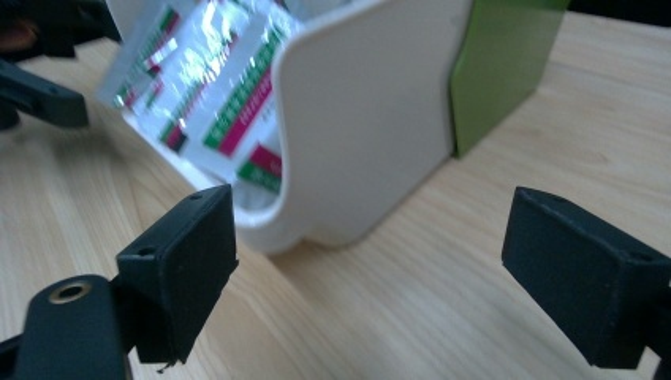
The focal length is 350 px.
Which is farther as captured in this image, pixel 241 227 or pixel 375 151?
pixel 375 151

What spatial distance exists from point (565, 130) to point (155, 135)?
25.2cm

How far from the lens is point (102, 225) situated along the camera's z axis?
204mm

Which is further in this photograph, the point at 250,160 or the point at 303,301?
the point at 303,301

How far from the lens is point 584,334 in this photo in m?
0.064

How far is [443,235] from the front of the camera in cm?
17.9

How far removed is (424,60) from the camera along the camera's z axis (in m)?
0.139

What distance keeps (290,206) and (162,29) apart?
126 millimetres

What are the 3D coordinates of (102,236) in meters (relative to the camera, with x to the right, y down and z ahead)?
(-0.135, 0.027, 0.198)

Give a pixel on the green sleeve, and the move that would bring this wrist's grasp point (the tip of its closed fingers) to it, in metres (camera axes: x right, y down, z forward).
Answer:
(499, 64), offset (0.083, -0.077, 0.079)

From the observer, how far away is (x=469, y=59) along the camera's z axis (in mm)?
161

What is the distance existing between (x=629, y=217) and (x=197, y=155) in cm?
21.4

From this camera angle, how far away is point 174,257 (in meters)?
0.063

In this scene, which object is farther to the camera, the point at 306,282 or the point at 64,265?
the point at 64,265

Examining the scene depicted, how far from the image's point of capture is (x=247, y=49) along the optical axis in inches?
5.71

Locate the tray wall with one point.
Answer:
[364, 125]

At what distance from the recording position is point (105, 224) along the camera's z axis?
0.675 ft

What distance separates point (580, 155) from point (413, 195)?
0.365ft

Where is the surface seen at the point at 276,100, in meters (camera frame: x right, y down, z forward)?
(-0.016, -0.024, 0.094)

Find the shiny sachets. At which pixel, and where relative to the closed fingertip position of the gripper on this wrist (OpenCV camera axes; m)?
(214,87), offset (-0.059, -0.049, 0.032)
